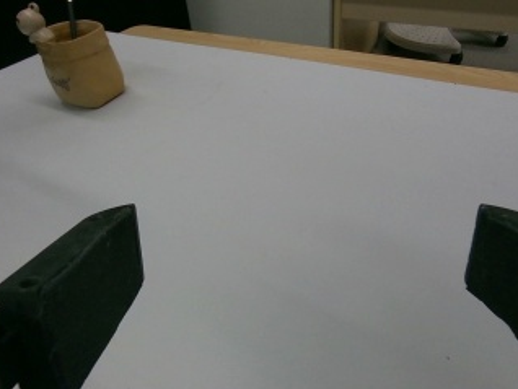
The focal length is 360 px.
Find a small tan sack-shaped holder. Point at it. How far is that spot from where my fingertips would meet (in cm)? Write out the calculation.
Where the fingertips would meet: at (299, 215), depth: about 11.2 cm
Small tan sack-shaped holder: at (80, 64), depth: about 37.7 cm
Forward = object depth - fingertip depth = 37.7 - 11.2 = 26.5 cm
Right of the fingertips: about -21.3 cm
Down from the fingertips: about -14.7 cm
Total distance = sqrt(forward^2 + right^2 + down^2) = sqrt(26.5^2 + (-21.3)^2 + (-14.7)^2) = 37.0 cm
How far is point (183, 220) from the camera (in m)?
0.27
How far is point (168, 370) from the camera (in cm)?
18.6
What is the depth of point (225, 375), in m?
0.18
